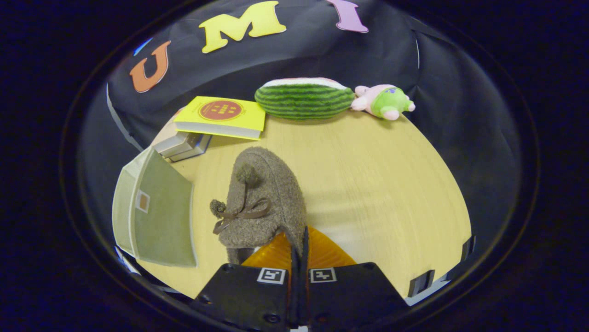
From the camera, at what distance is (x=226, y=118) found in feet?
1.195

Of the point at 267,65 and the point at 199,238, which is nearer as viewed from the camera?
the point at 199,238

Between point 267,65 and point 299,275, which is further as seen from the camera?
point 267,65

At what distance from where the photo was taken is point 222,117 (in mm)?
361

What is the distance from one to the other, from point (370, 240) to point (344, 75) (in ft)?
2.435

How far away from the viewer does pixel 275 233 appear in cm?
10.7

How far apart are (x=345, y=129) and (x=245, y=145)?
294 mm

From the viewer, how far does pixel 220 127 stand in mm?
349

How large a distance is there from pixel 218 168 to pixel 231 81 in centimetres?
47.2

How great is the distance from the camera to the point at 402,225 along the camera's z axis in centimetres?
20.9

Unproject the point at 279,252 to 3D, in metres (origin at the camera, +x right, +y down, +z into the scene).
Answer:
(-0.014, 0.070, 0.089)

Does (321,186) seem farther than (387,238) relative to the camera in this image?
Yes

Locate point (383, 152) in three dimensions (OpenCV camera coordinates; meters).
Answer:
(0.217, -0.046, 0.333)

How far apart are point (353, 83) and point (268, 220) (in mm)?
774

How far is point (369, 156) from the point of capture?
32.8 centimetres

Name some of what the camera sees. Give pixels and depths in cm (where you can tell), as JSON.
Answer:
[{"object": "pale wooden table", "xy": [377, 184], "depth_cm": 27.7}, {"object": "yellow book", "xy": [223, 117], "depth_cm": 36.3}, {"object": "watermelon plush", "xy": [303, 99], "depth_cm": 34.9}, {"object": "grey-green storage box", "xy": [158, 210]}, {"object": "brown fuzzy shoe", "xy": [264, 198], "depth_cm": 12.0}]

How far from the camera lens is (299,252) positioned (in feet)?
0.293

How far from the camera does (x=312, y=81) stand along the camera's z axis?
1.079ft
